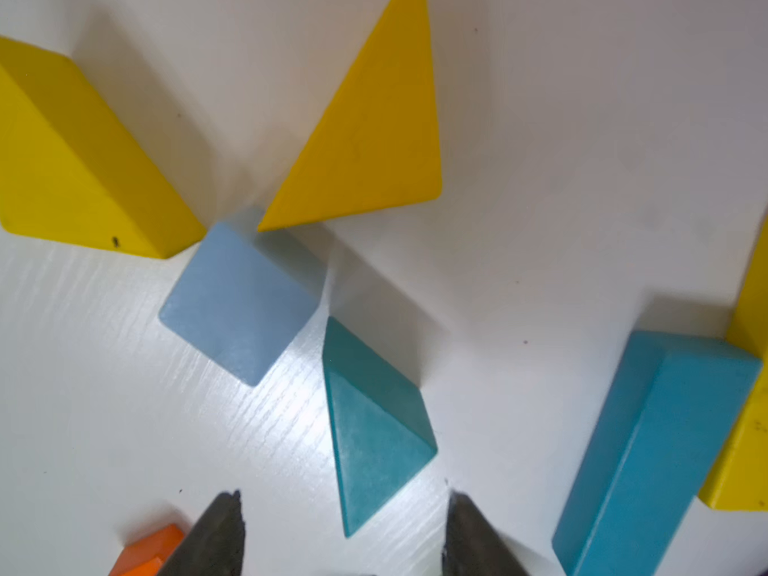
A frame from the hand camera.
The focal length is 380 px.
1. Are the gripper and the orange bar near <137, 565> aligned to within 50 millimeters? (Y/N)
N.
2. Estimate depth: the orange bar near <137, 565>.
Close to 144 millimeters.
